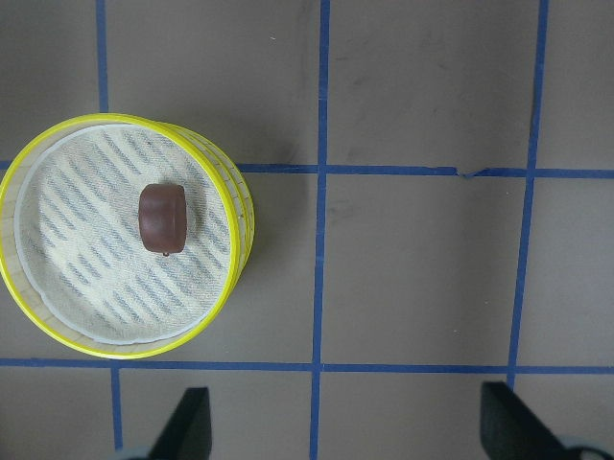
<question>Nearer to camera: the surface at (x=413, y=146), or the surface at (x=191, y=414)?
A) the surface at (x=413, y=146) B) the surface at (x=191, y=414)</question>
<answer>B</answer>
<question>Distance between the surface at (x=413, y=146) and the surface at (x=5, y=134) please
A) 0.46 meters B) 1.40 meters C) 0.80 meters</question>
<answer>A</answer>
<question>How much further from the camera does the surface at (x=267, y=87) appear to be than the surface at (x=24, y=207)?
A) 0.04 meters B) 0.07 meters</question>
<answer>B</answer>
